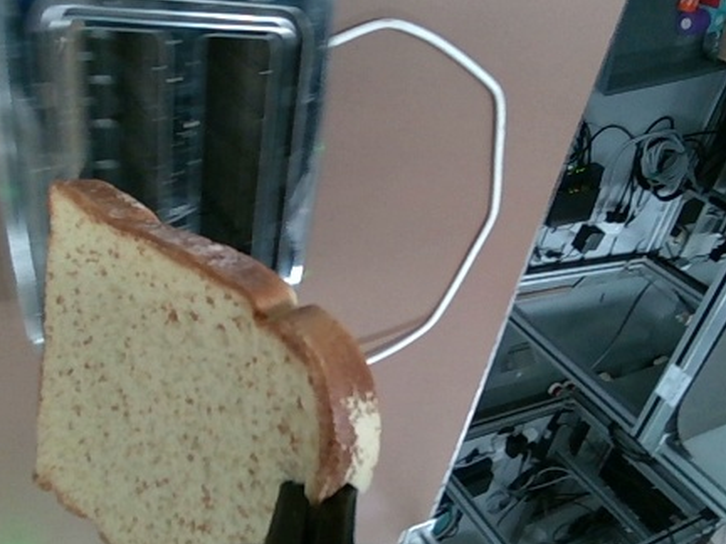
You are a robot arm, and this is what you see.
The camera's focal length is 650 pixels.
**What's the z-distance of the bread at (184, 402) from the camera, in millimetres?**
About 172 millimetres

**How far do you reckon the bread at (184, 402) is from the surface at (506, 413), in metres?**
About 2.304 metres

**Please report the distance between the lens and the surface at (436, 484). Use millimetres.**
About 972 millimetres

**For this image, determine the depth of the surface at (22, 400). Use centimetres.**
About 54.9 centimetres

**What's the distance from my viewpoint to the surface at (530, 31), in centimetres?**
About 61.4 centimetres

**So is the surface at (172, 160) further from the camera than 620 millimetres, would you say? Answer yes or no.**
No

